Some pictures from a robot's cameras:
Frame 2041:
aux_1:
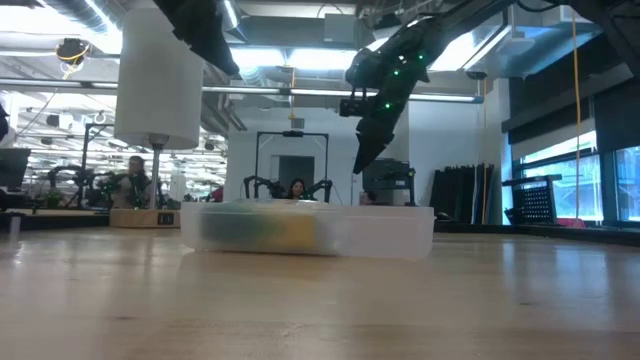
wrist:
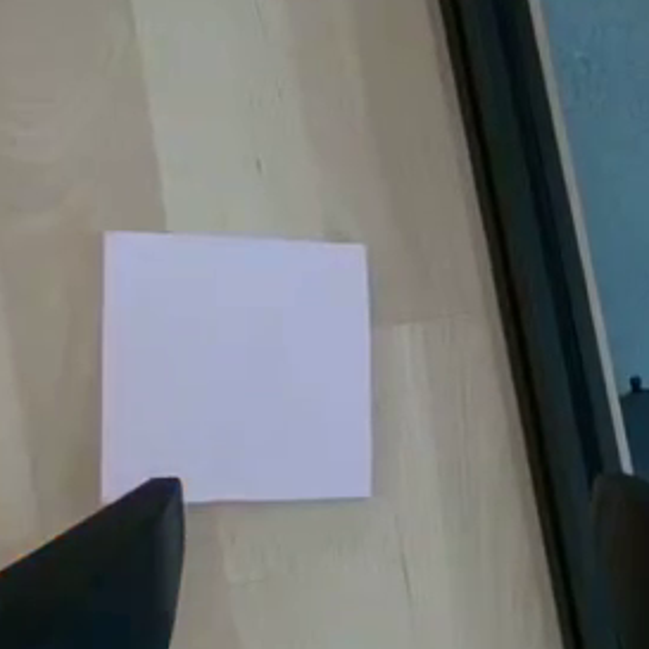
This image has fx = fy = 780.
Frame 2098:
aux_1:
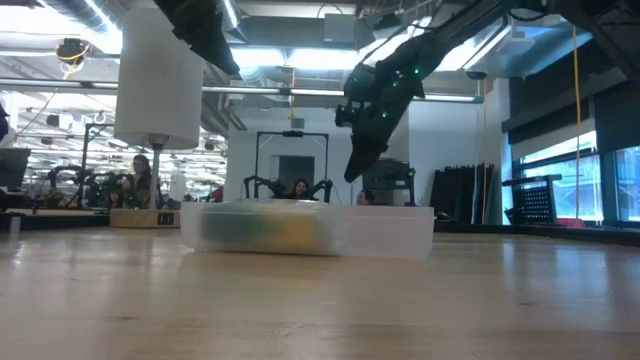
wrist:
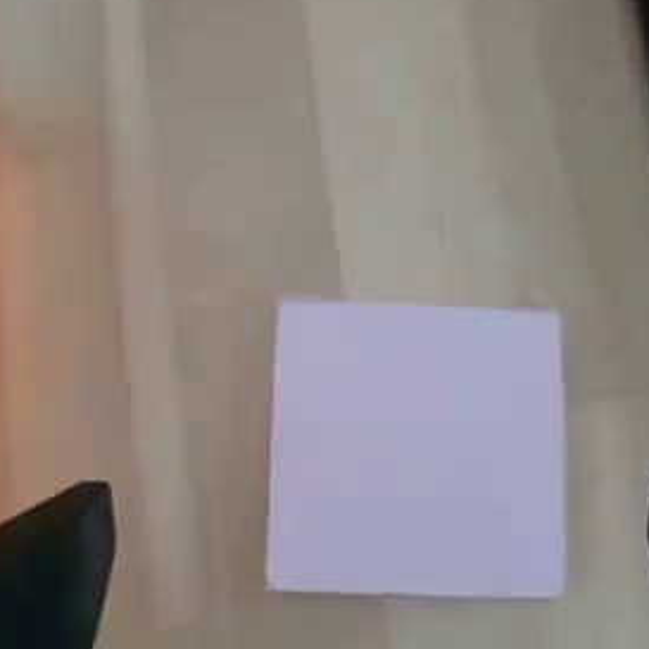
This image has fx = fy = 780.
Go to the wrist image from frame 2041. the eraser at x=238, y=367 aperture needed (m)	0.078
